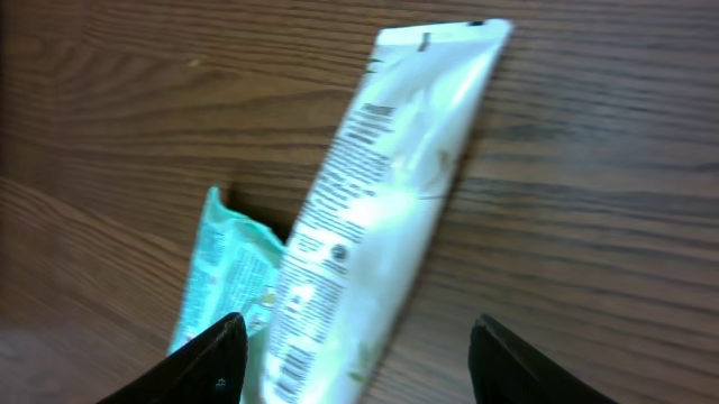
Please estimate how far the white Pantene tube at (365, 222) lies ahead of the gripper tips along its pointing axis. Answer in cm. 6.0cm from the fingertips.
